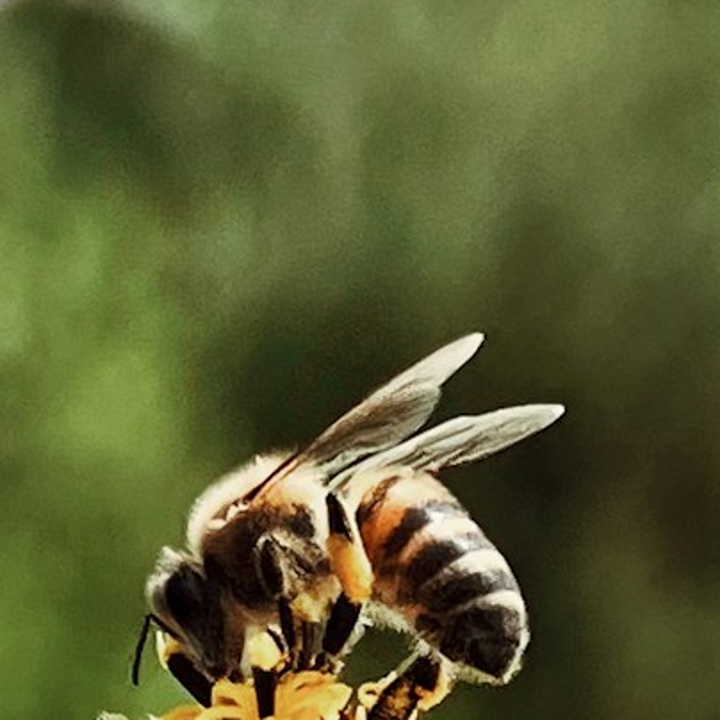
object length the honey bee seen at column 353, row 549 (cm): 1.5
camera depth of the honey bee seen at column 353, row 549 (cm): 13.0
